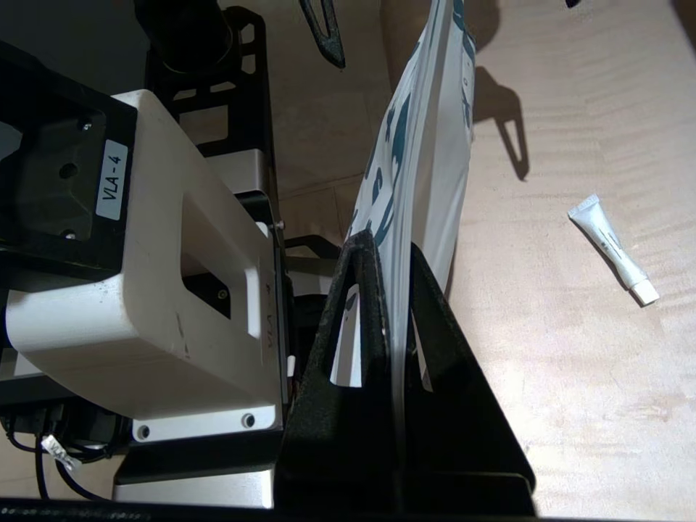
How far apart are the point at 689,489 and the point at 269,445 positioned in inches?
11.28

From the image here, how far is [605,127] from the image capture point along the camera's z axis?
321mm

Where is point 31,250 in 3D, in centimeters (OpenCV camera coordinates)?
(-12.1, -0.4, 17.6)

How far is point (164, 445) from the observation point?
0.404 m

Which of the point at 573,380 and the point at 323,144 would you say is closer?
the point at 573,380

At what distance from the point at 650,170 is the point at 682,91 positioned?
0.067 m

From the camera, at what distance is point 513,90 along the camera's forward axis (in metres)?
0.347

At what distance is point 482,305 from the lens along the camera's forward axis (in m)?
0.295

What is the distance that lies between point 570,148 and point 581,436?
186 mm

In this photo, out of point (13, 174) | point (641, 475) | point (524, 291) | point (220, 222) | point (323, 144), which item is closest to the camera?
point (13, 174)

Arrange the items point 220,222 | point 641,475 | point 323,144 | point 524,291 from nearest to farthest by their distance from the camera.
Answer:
point 641,475
point 524,291
point 220,222
point 323,144

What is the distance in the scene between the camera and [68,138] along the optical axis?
213 mm

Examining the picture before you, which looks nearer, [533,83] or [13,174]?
[13,174]

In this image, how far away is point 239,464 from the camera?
1.251 ft

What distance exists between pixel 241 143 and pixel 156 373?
31.2 cm

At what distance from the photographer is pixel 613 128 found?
1.048 feet

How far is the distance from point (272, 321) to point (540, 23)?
0.332 meters

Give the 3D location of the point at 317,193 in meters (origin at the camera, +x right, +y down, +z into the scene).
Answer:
(-0.083, -0.183, 1.265)

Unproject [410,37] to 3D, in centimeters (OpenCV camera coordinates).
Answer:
(5.3, -18.9, 39.3)

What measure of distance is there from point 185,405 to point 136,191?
0.682ft

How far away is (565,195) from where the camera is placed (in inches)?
12.19

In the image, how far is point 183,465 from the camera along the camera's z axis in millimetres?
388

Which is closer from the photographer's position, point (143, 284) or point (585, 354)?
point (143, 284)
